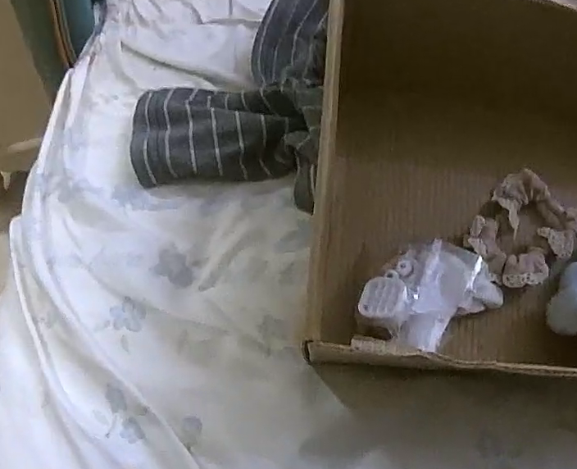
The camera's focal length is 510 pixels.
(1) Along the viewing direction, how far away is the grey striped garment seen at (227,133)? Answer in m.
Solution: 0.338
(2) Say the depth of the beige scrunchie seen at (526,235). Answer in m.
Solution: 0.283
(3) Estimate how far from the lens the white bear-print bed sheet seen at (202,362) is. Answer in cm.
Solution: 25.3
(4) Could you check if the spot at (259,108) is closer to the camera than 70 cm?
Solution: yes
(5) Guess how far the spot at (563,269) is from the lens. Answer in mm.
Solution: 274
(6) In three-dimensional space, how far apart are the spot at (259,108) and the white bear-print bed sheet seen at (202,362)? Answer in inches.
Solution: 7.4
